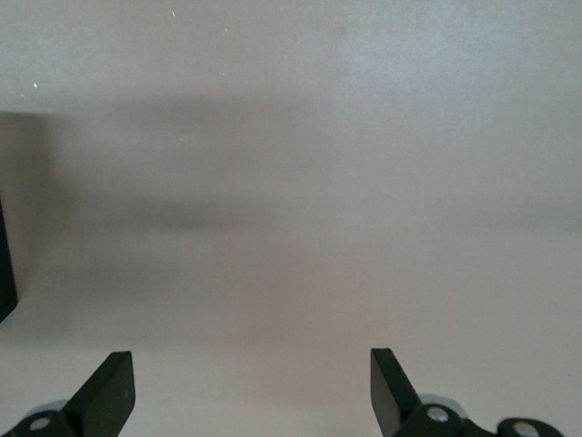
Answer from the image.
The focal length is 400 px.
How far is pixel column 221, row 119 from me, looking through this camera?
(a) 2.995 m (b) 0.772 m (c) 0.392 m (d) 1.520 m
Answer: (c)
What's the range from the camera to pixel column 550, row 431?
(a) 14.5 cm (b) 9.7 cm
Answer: (b)
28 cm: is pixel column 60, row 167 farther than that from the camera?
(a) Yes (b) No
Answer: (a)
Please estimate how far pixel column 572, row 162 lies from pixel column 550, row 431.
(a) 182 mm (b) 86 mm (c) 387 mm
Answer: (c)
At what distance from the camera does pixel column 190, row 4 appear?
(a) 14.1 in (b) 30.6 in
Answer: (a)
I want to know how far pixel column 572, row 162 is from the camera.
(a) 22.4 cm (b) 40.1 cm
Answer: (b)
